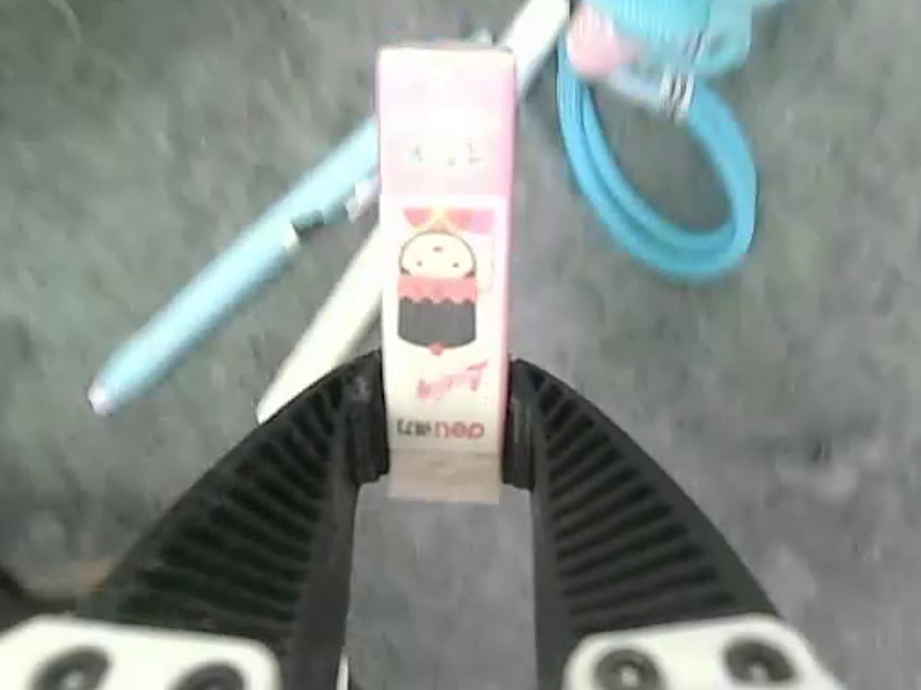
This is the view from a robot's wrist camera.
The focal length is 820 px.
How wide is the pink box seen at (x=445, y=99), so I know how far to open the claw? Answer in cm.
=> 1.7 cm.
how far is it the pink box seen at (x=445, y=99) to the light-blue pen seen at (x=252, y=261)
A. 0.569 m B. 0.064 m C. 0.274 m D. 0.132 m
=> D
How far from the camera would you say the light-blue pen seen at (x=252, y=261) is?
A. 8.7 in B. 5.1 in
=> A
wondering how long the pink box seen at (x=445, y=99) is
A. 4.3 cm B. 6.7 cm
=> B
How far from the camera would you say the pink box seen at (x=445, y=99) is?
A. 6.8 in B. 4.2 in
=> B
